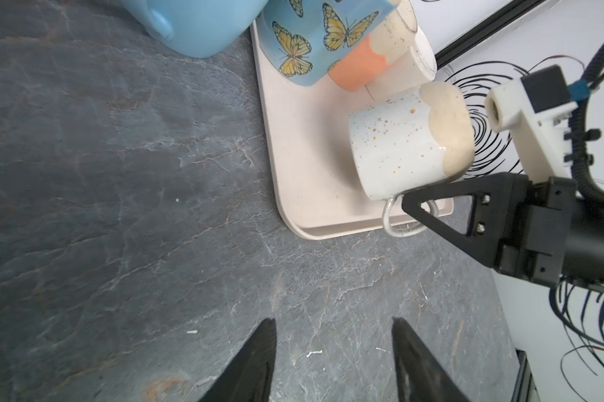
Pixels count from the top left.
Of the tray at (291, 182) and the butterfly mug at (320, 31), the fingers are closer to the tray.
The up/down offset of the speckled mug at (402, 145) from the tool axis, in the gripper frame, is 1.4 inches up.
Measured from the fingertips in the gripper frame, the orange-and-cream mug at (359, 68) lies 1.3 inches to the right, 3.3 inches up and 9.9 inches forward.
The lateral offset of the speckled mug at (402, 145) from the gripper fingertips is 2.2 inches to the right.
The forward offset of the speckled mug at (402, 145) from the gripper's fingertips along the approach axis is 4.8 inches.
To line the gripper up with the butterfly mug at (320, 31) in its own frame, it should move 0.3 inches to the left and 4.4 inches up.
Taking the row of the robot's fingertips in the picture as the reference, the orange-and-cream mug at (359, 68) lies above it.
